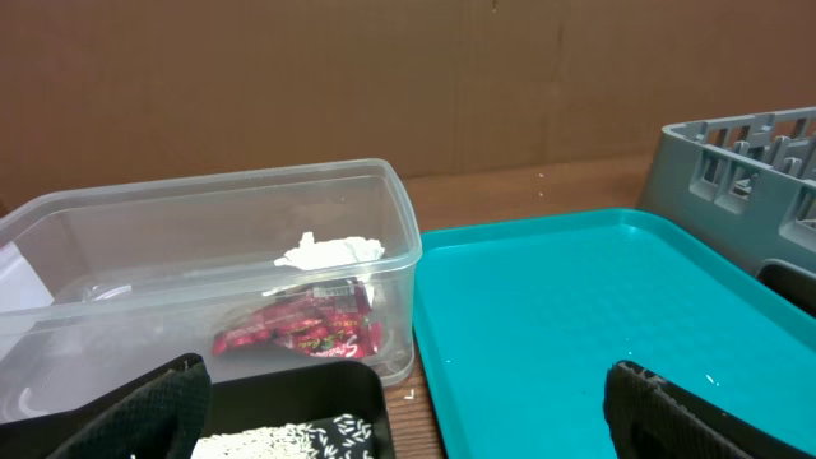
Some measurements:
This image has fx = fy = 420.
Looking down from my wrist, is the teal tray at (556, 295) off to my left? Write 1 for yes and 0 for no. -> 0
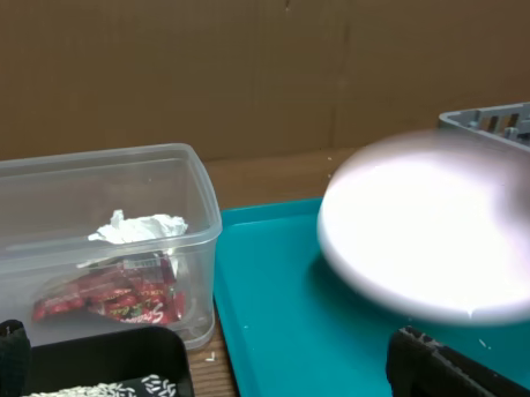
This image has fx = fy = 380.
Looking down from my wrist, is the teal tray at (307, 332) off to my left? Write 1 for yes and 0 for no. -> 0
